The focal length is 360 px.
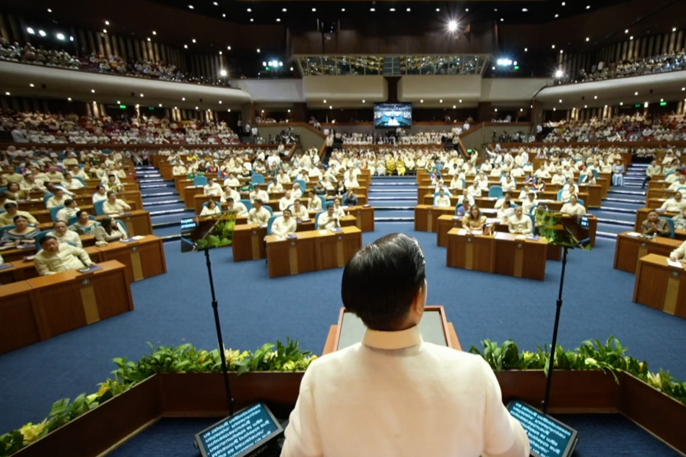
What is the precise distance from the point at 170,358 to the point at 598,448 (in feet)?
10.4

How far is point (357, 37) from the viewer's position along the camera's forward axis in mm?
22094

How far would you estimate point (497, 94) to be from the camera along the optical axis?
80.0 feet

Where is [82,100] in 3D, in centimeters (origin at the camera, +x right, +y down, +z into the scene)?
(-1401, -688, 1911)

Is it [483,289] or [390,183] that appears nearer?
[483,289]

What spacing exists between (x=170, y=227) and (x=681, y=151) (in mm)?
19116

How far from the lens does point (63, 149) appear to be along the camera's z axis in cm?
1398

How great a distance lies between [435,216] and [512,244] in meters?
2.89

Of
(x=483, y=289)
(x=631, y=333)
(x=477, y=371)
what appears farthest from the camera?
(x=483, y=289)

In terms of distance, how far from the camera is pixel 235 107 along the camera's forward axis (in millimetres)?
25000

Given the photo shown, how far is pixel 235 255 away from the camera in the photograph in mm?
7273

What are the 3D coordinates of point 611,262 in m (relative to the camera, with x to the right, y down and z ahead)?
(4.90, 0.62, 6.49)

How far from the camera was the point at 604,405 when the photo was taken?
8.78 ft

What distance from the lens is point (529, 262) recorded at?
5988 millimetres

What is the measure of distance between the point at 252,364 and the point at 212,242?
101cm

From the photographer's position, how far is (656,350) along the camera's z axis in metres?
3.81

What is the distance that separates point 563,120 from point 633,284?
942 inches

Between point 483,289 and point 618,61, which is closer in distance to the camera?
point 483,289

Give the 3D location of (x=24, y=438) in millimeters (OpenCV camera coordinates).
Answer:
(-1986, 1309, 2211)

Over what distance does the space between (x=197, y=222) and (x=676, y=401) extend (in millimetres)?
3424

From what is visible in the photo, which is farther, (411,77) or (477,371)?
(411,77)

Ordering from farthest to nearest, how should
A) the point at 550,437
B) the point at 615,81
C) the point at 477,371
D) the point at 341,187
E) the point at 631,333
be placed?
1. the point at 615,81
2. the point at 341,187
3. the point at 631,333
4. the point at 550,437
5. the point at 477,371

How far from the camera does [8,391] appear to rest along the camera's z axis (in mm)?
3480
